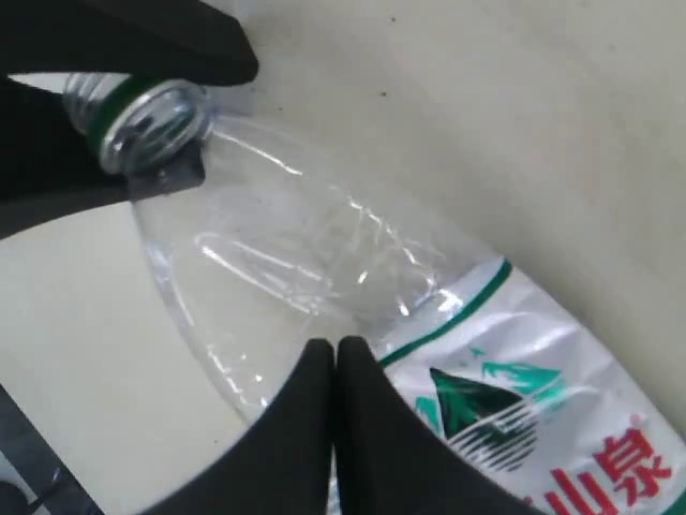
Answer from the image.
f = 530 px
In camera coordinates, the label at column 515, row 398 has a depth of 11.8 cm.
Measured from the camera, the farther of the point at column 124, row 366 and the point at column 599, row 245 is the point at column 124, row 366.
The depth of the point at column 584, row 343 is 11.6 cm.
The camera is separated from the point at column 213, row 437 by 20.9 cm.
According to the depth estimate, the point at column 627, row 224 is 11.0 cm from the camera.
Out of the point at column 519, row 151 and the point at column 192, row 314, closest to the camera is the point at column 519, row 151.
